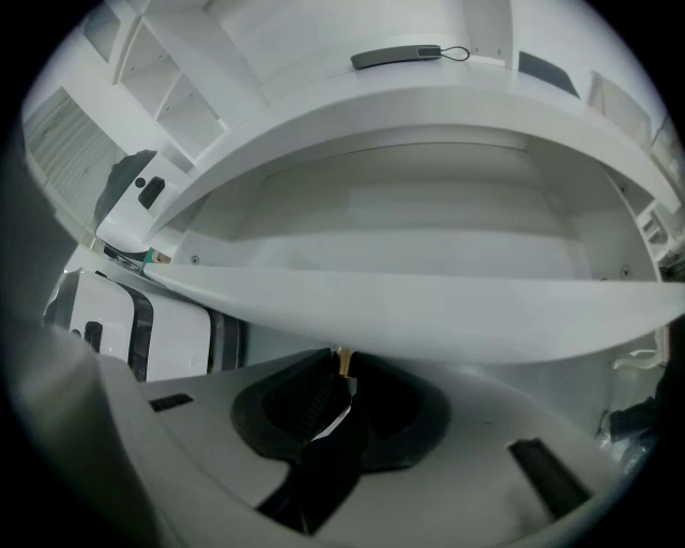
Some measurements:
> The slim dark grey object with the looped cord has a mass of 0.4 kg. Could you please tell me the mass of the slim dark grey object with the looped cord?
0.4 kg
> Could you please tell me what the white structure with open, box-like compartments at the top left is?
A shelving unit
> Quick check: how far is the spot seen at column 343, row 361 from point column 242, row 253, in centimeters? Return JSON.
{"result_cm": 22.1}
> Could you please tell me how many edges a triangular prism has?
Nine edges
> Point column 218, row 208 and point column 222, row 322: which one is nearer to the camera? Return JSON.
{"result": "point column 218, row 208"}
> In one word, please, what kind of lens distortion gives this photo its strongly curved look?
Fisheye
> How far does the camera sit from the spot seen at column 343, row 361, in centimeters? Return JSON.
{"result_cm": 9.8}
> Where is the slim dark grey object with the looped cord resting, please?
It is resting on a white shelf, above the open compartment.
> Does the camera see point column 242, row 253 from a shorter distance than point column 221, row 340? Return JSON.
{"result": true}
